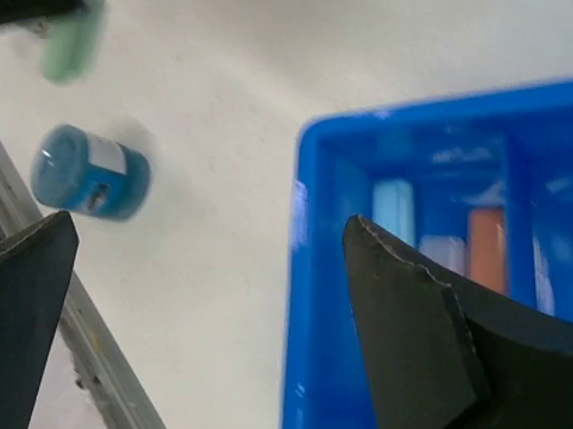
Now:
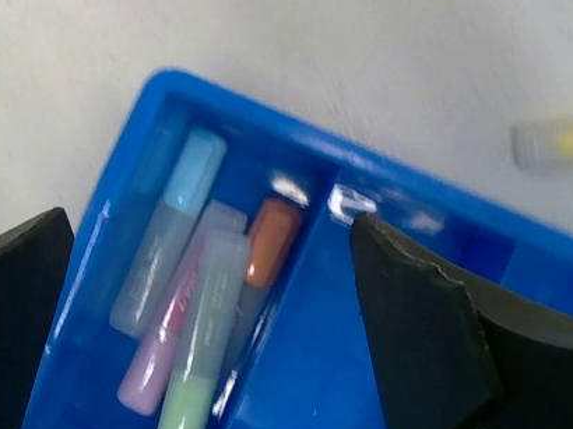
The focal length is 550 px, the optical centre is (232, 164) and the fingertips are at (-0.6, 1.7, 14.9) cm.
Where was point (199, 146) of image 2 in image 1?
[385, 194]
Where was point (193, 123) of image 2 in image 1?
[373, 181]
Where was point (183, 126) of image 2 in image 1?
[364, 186]
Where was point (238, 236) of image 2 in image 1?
[460, 261]
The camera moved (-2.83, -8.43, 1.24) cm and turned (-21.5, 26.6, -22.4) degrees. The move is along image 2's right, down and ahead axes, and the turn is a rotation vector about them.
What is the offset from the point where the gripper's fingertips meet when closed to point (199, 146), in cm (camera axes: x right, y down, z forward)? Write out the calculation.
Same point in image 1: (385, 194)
Lens distortion: small
Corrected for the turn = (385, 194) rotated by (21.5, -26.6, 22.4) degrees = (148, -8)
Parallax in y = -8 - 146 = -154 px
Pixels from centre = -8 - 164 = -172 px
Depth = (focal length * move down - pixels from centre * move ahead) / parallax = (550 * (-8.43) - (-172) * 1.24) / (-154) = (-4636.5 - (-213.28)) / (-154) = -4423.22 / (-154) = 28.7 cm
Right of the camera = (x - centre x) * depth / focal length = (199 - 232) * 28.7 / 550 = -1.7 cm
Down from the camera = (y - centre y) * depth / focal length = (146 - 164) * 28.7 / 550 = -0.9 cm
Offset = (right, down, depth) - fingertips = (-1.7, -0.9, 28.7) - (-0.6, 1.7, 14.9) = (-1.1, -2.6, 13.8) cm
Between the fingers? no
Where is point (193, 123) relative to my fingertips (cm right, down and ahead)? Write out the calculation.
Same point in image 1: (373, 181)
Lens distortion: small
Corrected for the turn = (373, 181) rotated by (21.5, -26.6, 22.4) degrees = (142, -27)
Parallax in y = -27 - 123 = -150 px
Pixels from centre = -27 - 164 = -191 px
Depth = (focal length * move down - pixels from centre * move ahead) / parallax = (550 * (-8.43) - (-191) * 1.24) / (-150) = (-4636.5 - (-236.84)) / (-150) = -4399.66 / (-150) = 29.3 cm
Right of the camera = (x - centre x) * depth / focal length = (193 - 232) * 29.3 / 550 = -2.1 cm
Down from the camera = (y - centre y) * depth / focal length = (123 - 164) * 29.3 / 550 = -2.2 cm
Offset = (right, down, depth) - fingertips = (-2.1, -2.2, 29.3) - (-0.6, 1.7, 14.9) = (-1.5, -3.9, 14.4) cm
Between the fingers? no
